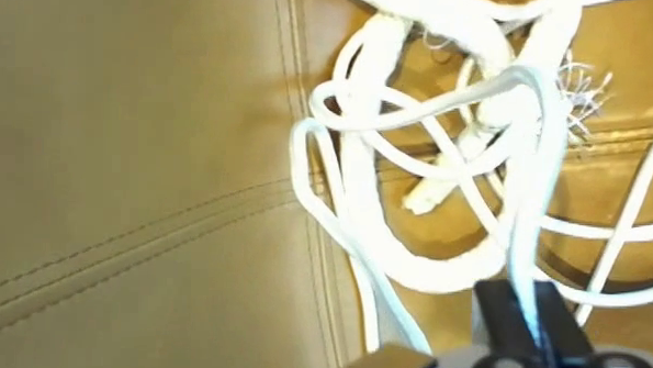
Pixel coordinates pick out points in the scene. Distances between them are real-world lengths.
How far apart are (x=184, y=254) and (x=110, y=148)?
0.06 meters

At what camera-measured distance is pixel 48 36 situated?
0.27m

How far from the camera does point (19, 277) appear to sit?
0.863 feet

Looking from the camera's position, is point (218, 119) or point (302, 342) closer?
point (218, 119)

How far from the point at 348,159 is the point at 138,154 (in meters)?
0.12

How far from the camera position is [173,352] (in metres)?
0.33

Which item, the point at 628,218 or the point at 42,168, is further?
the point at 628,218

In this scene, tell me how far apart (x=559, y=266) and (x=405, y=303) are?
82mm

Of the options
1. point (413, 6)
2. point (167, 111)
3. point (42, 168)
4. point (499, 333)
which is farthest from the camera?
point (413, 6)

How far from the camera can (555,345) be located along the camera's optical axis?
13.5cm

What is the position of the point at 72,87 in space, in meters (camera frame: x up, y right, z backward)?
(0.032, -0.086, -0.284)

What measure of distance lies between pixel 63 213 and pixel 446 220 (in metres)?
0.20

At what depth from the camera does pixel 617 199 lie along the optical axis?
385 millimetres

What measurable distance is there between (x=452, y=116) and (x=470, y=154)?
2.0 cm

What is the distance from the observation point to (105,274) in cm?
29.6

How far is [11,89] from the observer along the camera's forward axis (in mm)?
262

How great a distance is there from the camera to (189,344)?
13.15 inches

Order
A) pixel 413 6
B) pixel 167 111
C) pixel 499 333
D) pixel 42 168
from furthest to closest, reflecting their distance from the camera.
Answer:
pixel 413 6
pixel 167 111
pixel 42 168
pixel 499 333

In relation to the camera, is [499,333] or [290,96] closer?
[499,333]

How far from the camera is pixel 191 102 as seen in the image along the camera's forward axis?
0.34 meters

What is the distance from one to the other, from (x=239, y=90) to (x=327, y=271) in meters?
0.10

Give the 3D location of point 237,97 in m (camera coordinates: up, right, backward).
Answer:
(0.038, -0.039, -0.365)

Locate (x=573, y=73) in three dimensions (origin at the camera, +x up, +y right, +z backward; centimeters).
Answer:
(5.3, 11.8, -38.1)
